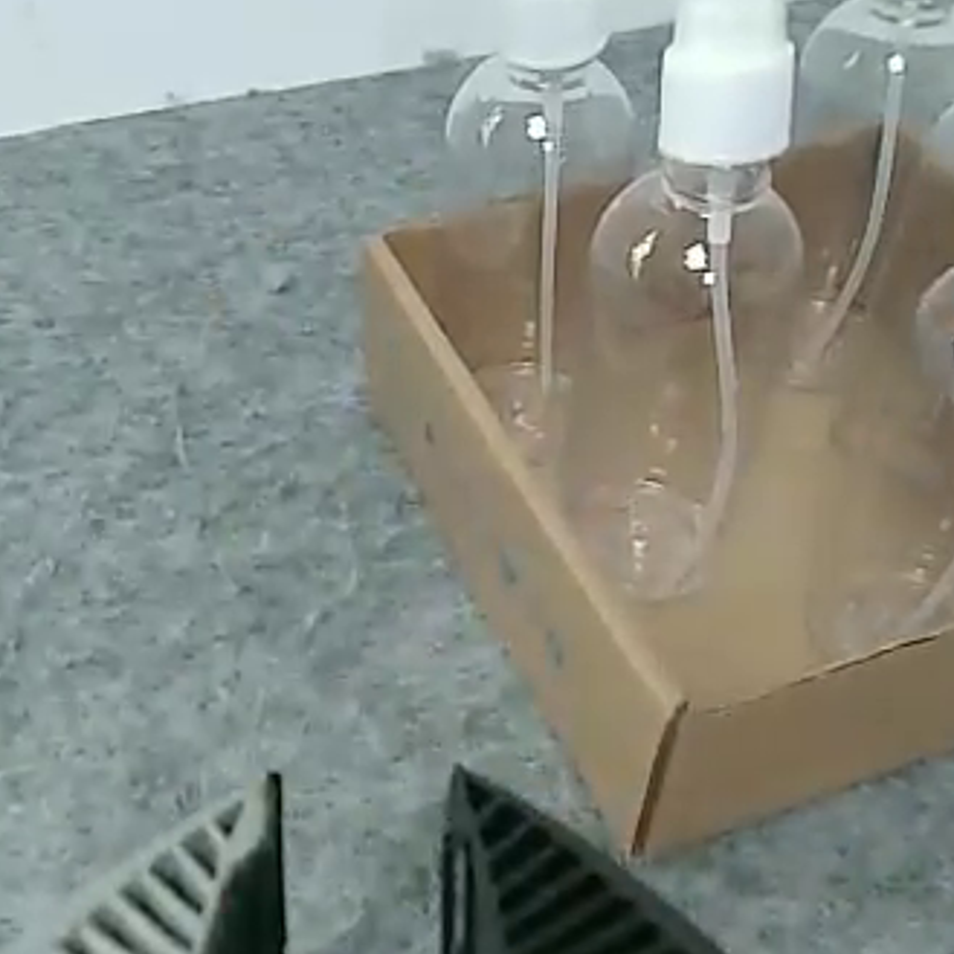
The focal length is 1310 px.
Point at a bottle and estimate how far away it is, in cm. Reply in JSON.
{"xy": [697, 253], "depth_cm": 24.2}
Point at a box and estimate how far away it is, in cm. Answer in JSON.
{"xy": [703, 717], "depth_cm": 22.3}
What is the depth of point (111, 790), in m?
0.27
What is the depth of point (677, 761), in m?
0.23
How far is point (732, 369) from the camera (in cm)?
26.2
